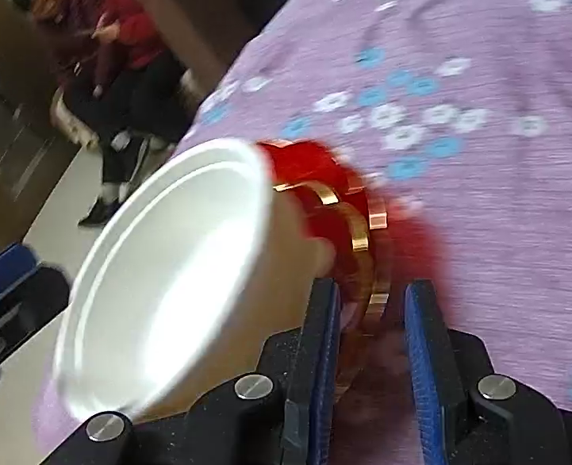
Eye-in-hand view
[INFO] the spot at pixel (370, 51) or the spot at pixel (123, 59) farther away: spot at pixel (123, 59)
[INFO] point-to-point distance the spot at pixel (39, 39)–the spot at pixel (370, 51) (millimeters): 3160
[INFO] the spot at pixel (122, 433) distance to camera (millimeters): 75
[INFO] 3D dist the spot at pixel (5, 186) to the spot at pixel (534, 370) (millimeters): 3265
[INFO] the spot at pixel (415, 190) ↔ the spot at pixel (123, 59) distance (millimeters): 1735
